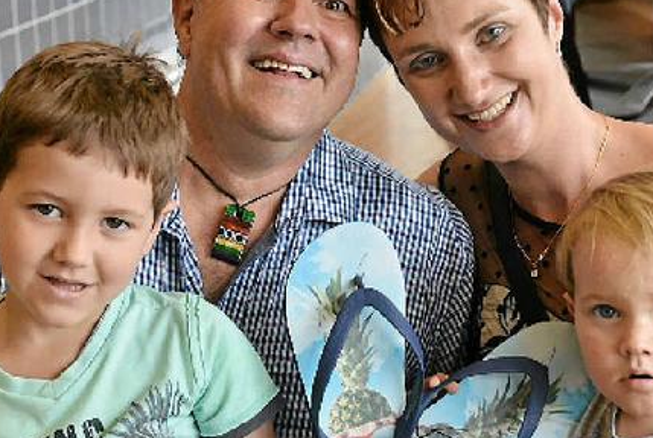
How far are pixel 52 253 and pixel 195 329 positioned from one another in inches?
9.4

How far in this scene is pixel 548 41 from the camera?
1983mm

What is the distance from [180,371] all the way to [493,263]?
0.50 meters

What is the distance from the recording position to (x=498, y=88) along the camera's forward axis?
75.1 inches

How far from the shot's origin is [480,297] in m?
2.11

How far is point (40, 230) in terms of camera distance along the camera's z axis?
1.64 m

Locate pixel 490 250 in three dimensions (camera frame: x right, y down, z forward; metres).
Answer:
(0.22, 0.04, 2.10)

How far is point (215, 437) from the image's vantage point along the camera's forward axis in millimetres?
1813

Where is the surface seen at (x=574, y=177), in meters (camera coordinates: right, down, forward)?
(0.31, -0.05, 1.98)

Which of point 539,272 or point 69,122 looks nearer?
point 69,122

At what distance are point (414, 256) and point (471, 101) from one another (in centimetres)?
26

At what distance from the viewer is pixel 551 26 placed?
2.02 m

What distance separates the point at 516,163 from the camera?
6.49ft

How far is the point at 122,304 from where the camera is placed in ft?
5.97

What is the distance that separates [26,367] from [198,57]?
1.69 feet

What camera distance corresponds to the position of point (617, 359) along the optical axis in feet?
5.63

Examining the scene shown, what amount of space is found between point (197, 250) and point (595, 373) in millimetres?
568

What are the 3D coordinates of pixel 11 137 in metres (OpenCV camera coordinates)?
(-0.33, -0.08, 1.68)

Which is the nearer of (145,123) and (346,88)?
(145,123)

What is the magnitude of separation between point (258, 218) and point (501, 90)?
38 cm
